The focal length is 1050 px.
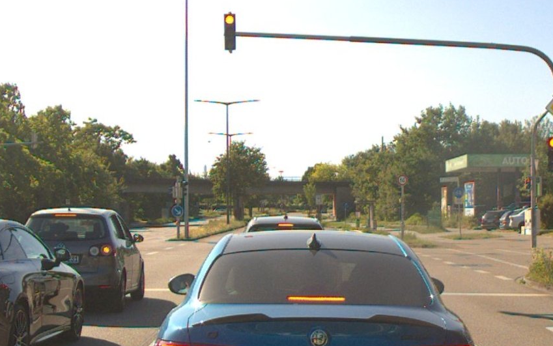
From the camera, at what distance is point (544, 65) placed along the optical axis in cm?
2501

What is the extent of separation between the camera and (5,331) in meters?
9.41

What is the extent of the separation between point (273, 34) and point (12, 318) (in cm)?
1660

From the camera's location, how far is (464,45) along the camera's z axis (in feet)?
82.6

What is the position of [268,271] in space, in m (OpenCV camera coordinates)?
(-0.04, 0.50, 5.60)

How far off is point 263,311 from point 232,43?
20176 millimetres

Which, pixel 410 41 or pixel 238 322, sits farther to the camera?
pixel 410 41

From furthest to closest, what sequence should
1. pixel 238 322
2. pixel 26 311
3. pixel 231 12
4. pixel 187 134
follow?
pixel 187 134, pixel 231 12, pixel 26 311, pixel 238 322

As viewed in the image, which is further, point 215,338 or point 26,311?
point 26,311

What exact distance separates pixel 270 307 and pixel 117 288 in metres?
11.5

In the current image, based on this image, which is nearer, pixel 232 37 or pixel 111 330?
pixel 111 330

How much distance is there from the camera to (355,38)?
25.3 metres

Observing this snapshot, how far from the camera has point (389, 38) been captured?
25.0 meters

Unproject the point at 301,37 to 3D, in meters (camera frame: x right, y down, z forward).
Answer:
(0.61, -3.08, 25.22)

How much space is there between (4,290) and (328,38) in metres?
16.8

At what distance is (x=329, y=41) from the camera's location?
25186 mm

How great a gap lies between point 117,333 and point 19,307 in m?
3.76

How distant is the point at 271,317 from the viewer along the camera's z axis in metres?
4.99

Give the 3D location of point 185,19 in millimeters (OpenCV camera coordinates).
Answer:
(-5279, -8570, 62336)

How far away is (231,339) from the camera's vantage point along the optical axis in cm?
501

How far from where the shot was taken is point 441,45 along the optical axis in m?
25.2

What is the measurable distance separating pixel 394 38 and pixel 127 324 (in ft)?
41.8

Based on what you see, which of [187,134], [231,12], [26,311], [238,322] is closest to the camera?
[238,322]
